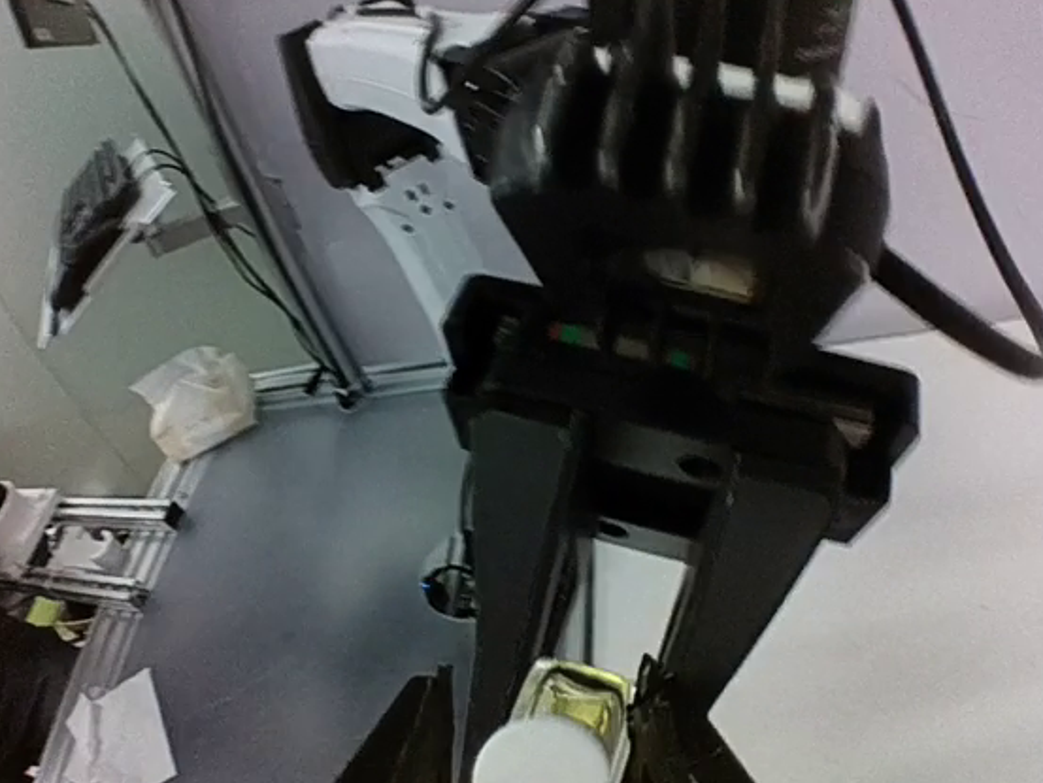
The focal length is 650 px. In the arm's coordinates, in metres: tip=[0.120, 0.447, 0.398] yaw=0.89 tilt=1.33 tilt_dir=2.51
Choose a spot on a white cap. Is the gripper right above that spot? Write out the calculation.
White cap: pixel (544, 766)
Going straight down, the gripper lands at: (564, 703)
Error right in the image ≈ 0.002 m
Error up in the image ≈ -0.017 m
Image right, in the arm's axes = (cos(yaw), sin(yaw)) = (cos(0.89), sin(0.89)) = (0.629, 0.777)
Image up, in the arm's axes = (-sin(yaw), cos(yaw)) = (-0.777, 0.629)
Move = error right × image right + error up × image up = 0.002 × (0.629, 0.777) + (-0.017) × (-0.777, 0.629) = (0.014, -0.009) m
Target = tip + move = (0.120, 0.447) + (0.014, -0.009) = (0.134, 0.438) m
Distance to move = √(0.014² + (-0.009)²) = 0.017 m
Lined up (within 0.02 m)? 0.017 < 0.02, so yes
